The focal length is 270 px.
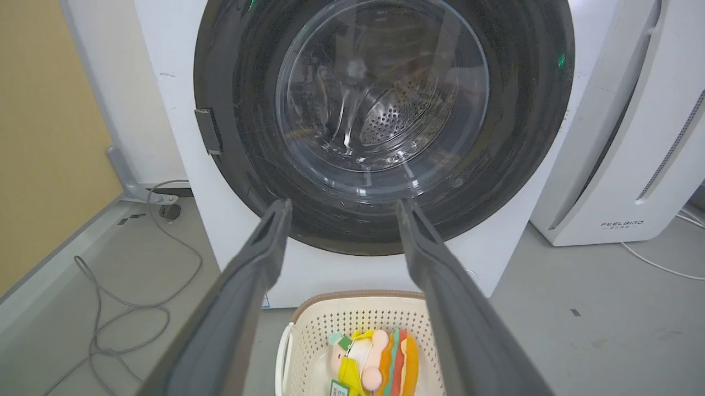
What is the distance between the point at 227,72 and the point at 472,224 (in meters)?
0.424

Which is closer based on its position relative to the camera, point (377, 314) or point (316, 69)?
point (316, 69)

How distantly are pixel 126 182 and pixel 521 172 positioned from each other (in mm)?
1177

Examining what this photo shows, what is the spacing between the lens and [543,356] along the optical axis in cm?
54.6

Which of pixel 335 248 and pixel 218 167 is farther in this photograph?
pixel 335 248

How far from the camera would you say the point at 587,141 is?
66.5cm

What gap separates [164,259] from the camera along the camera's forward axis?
0.787 metres

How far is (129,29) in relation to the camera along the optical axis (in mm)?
739

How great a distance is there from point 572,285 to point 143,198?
1.394 meters

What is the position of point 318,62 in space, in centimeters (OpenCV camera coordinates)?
(-4.3, -17.9, 37.8)

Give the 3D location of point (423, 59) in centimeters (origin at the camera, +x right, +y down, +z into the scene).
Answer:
(10.8, -18.9, 39.0)

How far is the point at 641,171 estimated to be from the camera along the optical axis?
64.0 centimetres

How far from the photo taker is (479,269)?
0.575m

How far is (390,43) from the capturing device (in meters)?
0.372

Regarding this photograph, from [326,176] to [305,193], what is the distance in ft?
0.155

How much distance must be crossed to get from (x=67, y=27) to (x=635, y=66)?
1.427 metres

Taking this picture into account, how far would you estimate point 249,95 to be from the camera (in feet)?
1.153

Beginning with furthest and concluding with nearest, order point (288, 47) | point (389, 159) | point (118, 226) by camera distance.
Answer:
point (118, 226), point (389, 159), point (288, 47)

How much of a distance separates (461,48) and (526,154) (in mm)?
177

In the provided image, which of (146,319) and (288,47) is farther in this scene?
(146,319)

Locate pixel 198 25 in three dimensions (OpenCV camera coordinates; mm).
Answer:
(-182, -199, 320)

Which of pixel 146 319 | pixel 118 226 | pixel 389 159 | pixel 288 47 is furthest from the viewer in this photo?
pixel 118 226

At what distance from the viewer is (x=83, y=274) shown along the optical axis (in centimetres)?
74.0
